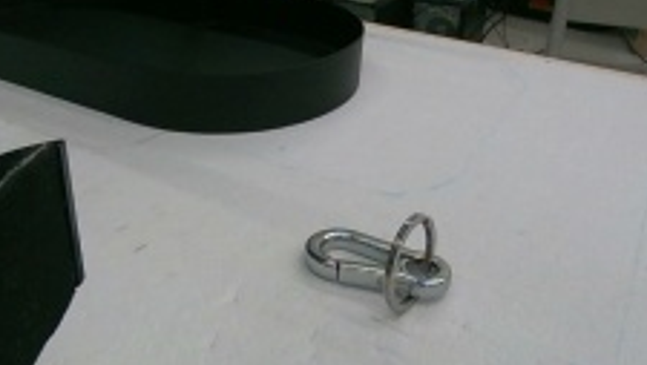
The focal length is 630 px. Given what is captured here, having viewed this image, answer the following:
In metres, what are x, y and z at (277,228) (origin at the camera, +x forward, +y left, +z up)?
(0.227, 0.017, -0.016)

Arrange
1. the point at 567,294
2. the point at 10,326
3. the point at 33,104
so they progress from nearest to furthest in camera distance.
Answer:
the point at 10,326, the point at 567,294, the point at 33,104

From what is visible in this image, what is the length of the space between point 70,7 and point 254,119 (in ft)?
0.83

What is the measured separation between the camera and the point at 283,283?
0.20 m

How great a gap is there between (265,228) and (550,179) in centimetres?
12.2

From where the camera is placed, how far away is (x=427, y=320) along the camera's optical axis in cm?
18.9

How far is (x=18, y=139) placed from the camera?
10.99 inches

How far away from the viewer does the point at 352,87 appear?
32.8 cm

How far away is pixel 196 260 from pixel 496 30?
2460 millimetres

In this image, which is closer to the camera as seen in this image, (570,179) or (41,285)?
(41,285)

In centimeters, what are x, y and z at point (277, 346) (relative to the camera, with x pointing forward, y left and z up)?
(17.8, 1.3, -4.6)

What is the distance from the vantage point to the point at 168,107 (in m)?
0.29

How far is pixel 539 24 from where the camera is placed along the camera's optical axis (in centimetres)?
254.0

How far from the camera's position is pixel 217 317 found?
0.19 m

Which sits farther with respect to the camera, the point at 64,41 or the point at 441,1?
the point at 441,1

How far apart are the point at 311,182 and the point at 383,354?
9.4 cm

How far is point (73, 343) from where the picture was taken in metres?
0.17
